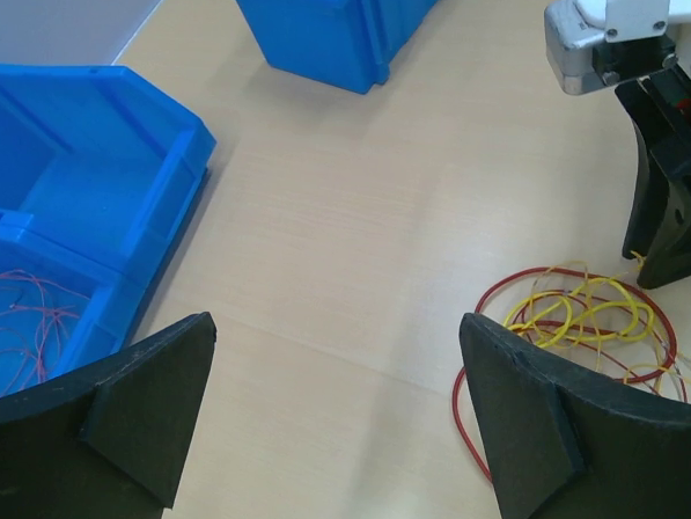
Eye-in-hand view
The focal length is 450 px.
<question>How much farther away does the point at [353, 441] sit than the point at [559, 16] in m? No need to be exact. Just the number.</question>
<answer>0.12</answer>
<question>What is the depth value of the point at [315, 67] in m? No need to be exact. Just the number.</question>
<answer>0.45</answer>
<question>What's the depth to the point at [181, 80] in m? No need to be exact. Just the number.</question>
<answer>0.53</answer>
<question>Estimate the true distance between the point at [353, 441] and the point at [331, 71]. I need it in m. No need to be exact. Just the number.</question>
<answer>0.33</answer>
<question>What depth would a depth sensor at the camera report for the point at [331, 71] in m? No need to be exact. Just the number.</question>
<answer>0.44</answer>
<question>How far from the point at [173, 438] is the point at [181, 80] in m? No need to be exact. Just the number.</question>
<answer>0.50</answer>
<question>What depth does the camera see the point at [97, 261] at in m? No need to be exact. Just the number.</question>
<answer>0.33</answer>
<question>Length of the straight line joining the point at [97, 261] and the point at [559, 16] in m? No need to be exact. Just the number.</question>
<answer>0.32</answer>
